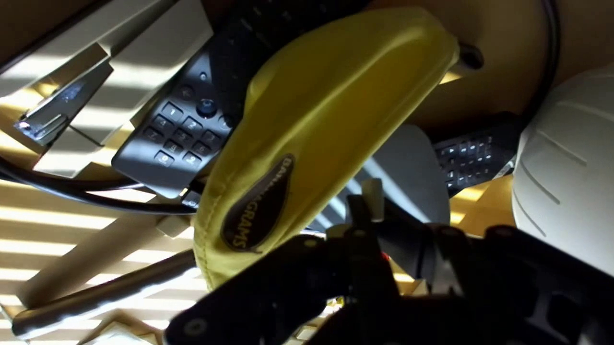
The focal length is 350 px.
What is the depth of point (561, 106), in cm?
25.0
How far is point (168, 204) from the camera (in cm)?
25.5
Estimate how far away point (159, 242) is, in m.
0.279
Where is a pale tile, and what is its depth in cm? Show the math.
Pixel: (373, 195)
Edges: (370, 178), (377, 222)
Apparent size = sqrt((377 - 370)**2 + (222 - 178)**2) = 45 px
True size ~ 2.1 cm
Distance from the camera = focal length * true size / apparent size = 350 * 2.1 / 45 = 16.3 cm
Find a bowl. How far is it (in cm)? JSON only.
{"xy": [570, 157], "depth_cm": 22.5}
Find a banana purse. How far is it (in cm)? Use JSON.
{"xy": [330, 120], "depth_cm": 18.2}
